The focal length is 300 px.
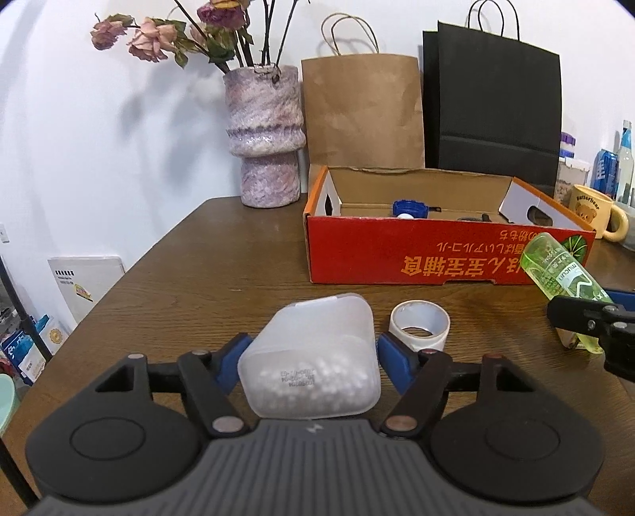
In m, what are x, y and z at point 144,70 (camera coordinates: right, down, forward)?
(-0.380, -0.433, 0.467)

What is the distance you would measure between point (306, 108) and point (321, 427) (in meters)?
0.52

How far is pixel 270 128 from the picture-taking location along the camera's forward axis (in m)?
0.42

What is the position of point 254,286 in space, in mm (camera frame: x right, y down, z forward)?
(-62, 21, 292)

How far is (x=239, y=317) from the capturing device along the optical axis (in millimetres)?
251

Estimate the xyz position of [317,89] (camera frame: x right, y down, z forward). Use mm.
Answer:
(3, -305, 449)

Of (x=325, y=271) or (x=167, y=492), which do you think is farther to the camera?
(x=325, y=271)

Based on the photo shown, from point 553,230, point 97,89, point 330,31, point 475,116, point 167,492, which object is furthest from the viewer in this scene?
point 97,89

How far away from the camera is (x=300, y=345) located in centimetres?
11.8

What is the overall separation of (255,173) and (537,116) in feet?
1.66

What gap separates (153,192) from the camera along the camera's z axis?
616 mm

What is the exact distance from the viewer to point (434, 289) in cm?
27.1

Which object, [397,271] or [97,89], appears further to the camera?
[97,89]

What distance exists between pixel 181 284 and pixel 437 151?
419mm

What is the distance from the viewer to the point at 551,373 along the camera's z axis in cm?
16.3

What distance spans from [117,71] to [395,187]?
678 mm

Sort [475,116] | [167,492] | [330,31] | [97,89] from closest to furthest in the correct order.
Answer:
[167,492] → [475,116] → [330,31] → [97,89]

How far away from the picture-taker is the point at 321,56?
1.481 feet

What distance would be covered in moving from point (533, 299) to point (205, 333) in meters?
0.32

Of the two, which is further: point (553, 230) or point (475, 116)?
point (475, 116)

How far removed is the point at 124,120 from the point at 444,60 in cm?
67.3

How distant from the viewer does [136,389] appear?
0.228ft

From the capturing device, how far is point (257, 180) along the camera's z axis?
18.60 inches
